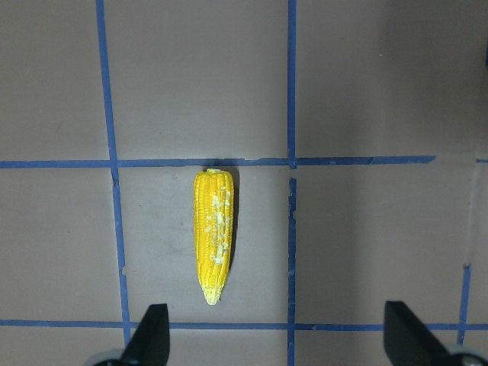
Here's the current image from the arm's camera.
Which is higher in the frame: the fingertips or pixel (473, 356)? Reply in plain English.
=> In the frame, the fingertips appear higher than pixel (473, 356).
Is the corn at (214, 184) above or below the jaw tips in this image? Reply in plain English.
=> In the image, the corn at (214, 184) is above the jaw tips.
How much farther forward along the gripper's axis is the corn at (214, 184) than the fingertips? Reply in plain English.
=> About 275 millimeters, forward only.
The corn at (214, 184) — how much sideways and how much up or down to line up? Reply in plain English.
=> 53 millimeters to the left and 26 millimeters up to line up with the corn at (214, 184).
